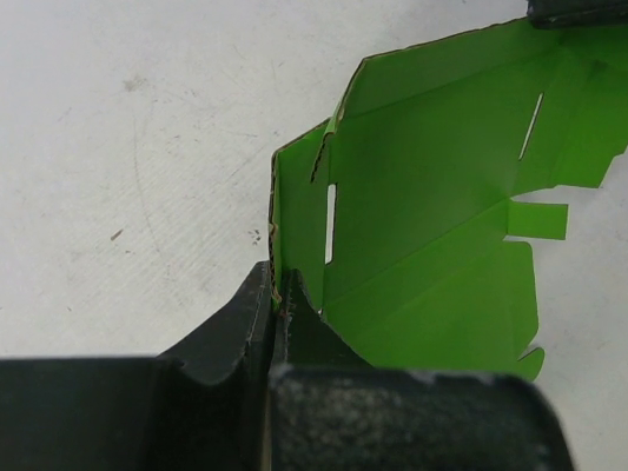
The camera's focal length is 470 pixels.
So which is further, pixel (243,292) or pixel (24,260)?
Probably pixel (24,260).
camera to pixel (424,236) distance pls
Estimated at 19.8 cm.
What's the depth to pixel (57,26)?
Somewhere near 40.2 cm.
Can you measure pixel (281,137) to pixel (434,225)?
18.2 cm
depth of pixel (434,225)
Roughly 19.9 cm.
